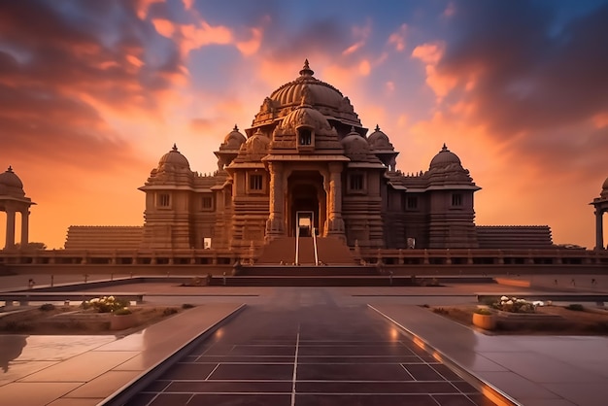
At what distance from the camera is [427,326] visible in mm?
10430

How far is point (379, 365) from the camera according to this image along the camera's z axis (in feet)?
24.4

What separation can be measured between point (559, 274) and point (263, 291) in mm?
29348

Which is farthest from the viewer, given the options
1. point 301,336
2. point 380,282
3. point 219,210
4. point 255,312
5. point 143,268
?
point 219,210

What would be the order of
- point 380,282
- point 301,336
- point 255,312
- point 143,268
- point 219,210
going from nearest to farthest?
point 301,336 → point 255,312 → point 380,282 → point 143,268 → point 219,210

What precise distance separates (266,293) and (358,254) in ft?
52.2

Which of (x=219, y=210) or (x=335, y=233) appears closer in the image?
(x=335, y=233)

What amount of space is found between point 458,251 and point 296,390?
34617 millimetres

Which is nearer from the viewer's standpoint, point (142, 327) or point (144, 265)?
point (142, 327)

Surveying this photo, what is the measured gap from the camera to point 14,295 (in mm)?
17234

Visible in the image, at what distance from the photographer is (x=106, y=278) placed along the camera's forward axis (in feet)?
99.6

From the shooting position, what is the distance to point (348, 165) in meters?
42.6

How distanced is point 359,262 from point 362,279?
29.0 feet

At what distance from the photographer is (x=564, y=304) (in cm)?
1579

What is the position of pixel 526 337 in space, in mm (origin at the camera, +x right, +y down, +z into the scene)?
(4904, 2959, 9555)

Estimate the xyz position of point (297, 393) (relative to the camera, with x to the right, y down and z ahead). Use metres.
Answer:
(-0.09, 2.63, 6.00)

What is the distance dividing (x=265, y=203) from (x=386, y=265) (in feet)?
44.9

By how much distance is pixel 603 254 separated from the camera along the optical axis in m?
39.6

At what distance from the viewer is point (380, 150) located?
58.4 meters

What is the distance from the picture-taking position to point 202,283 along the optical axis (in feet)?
80.8

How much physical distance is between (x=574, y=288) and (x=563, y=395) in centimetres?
1954

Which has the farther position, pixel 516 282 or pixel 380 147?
pixel 380 147

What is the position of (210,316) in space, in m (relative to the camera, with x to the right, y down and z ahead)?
(-2.61, 3.15, 12.11)
